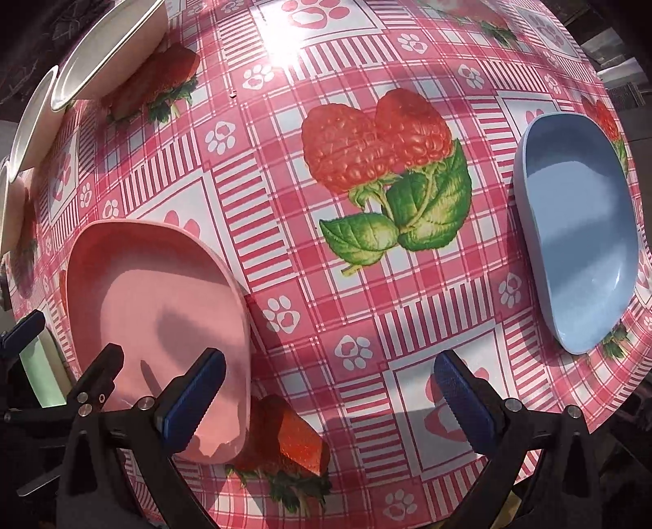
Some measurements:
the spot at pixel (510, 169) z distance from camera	10.6 centimeters
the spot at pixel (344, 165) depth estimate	11.2 centimeters
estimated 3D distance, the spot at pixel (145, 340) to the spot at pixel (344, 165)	16.4 centimeters
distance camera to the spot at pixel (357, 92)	10.5 centimeters
